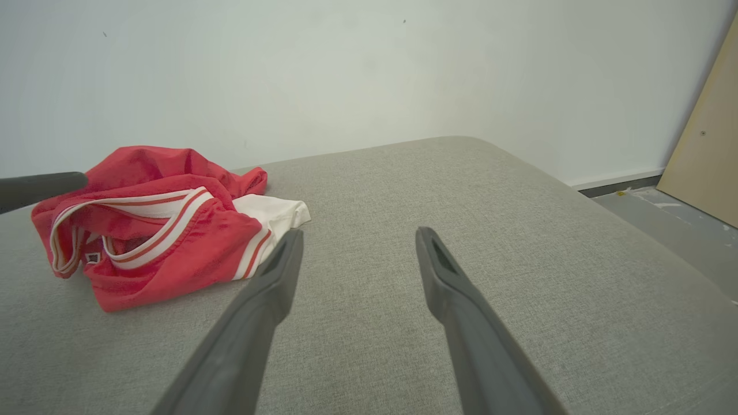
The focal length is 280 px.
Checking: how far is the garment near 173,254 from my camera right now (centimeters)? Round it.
about 25 centimeters
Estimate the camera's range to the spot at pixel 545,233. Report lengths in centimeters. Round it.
about 29 centimeters
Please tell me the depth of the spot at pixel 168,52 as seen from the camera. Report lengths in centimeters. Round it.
about 54 centimeters
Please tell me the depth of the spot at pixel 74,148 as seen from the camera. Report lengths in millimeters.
about 594 millimeters
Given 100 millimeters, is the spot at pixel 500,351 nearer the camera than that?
yes
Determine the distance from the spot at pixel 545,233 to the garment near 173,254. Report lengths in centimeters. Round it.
about 36 centimeters
